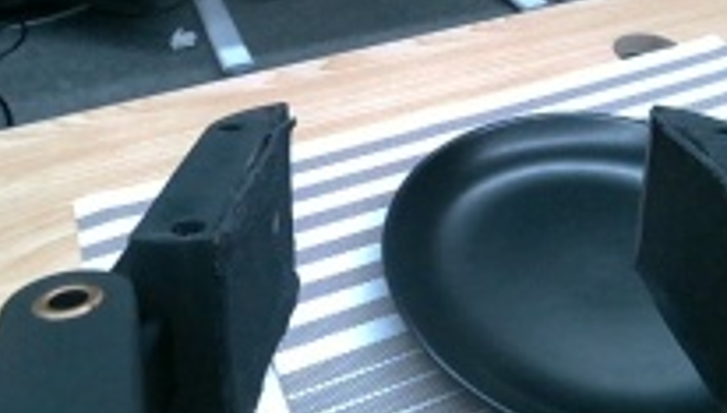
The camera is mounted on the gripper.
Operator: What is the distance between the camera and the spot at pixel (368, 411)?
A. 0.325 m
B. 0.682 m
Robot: A
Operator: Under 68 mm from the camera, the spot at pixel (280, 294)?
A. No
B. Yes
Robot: A
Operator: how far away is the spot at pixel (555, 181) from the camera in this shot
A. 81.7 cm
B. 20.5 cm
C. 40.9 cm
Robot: C
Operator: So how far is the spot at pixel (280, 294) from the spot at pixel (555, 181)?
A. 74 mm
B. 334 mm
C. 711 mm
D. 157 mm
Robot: B
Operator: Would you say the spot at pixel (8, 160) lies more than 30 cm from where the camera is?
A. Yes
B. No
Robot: A
